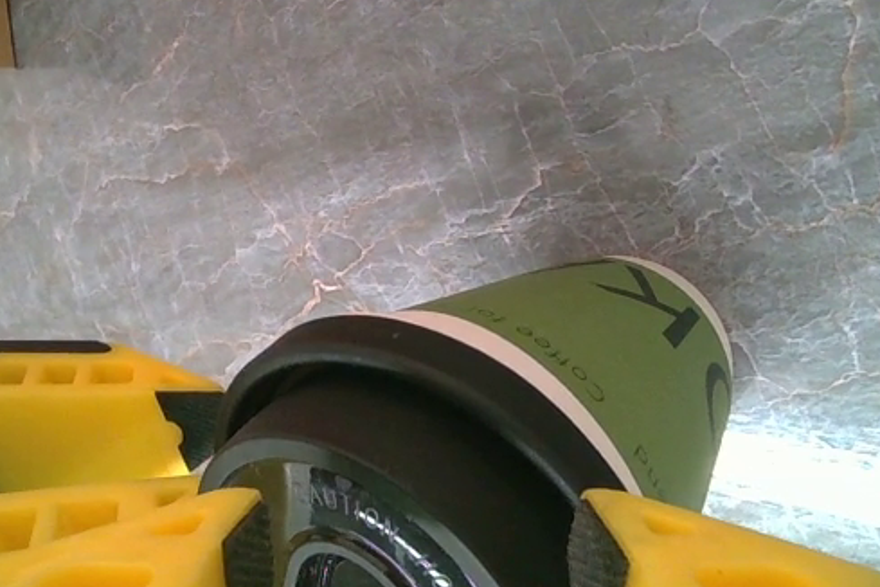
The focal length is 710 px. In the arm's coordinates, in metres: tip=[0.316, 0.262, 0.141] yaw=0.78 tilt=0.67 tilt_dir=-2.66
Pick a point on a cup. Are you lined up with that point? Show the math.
Cup: at (612, 352)
Spot straight below the gripper: (449, 498)
Gap right in the picture ≈ 0.002 m
Gap up in the picture ≈ 0.005 m
Picture right, in the arm's axes = (cos(yaw), sin(yaw)) = (cos(0.78), sin(0.78)) = (0.711, 0.703)
Picture up, in the arm's axes = (-sin(yaw), cos(yaw)) = (-0.703, 0.711)
Move = gap right × picture right + gap up × picture up = 0.002 × (0.711, 0.703) + 0.005 × (-0.703, 0.711) = (-0.002, 0.005) m
New position = tip + move = (0.316, 0.262) + (-0.002, 0.005) = (0.314, 0.267) m
Length of the move = √((-0.002)² + 0.005²) = 0.005 m
Lined up (within 0.02 m)? 0.005 < 0.02, so yes
